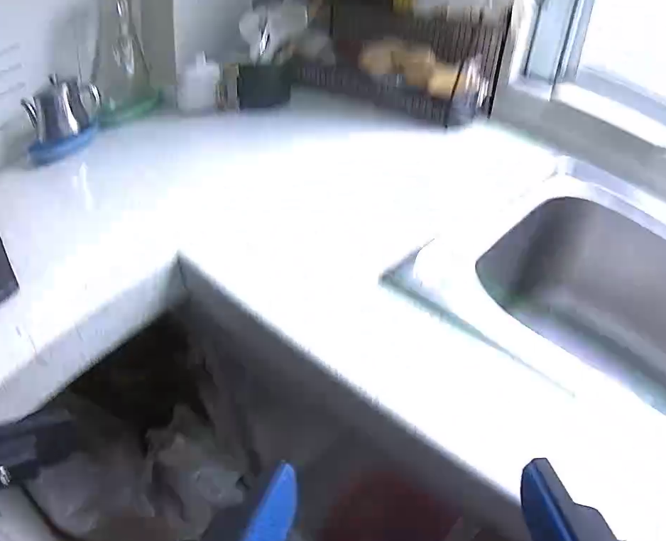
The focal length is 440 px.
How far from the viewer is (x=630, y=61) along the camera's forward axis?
0.53 meters

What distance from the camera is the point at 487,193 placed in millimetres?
442

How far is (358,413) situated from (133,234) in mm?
278

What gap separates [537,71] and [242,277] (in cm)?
58.8

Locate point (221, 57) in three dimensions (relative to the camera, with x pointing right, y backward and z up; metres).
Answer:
(-0.196, -0.648, 0.359)

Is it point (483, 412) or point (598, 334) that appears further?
point (598, 334)

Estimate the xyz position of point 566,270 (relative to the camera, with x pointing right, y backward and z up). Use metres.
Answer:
(0.323, -0.540, 0.010)

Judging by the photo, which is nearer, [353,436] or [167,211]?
[353,436]

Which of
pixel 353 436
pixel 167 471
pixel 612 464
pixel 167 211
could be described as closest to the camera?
pixel 612 464

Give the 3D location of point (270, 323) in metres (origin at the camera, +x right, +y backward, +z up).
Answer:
(-0.044, -0.299, -0.036)

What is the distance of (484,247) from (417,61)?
358 mm

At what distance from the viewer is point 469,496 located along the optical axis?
22.7 centimetres

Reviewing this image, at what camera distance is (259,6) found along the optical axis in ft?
2.04

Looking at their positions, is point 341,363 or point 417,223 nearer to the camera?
point 341,363

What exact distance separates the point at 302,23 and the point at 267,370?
50.8 centimetres

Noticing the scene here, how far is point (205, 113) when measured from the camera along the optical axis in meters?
0.65

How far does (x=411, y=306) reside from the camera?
11.96 inches

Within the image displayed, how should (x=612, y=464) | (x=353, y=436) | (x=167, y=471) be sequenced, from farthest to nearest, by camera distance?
(x=167, y=471) > (x=353, y=436) > (x=612, y=464)

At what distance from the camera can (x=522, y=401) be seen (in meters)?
0.24

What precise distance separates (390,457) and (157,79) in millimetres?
660

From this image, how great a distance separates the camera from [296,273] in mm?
334

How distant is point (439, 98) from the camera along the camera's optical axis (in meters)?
0.56

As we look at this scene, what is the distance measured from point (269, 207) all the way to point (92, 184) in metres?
0.27
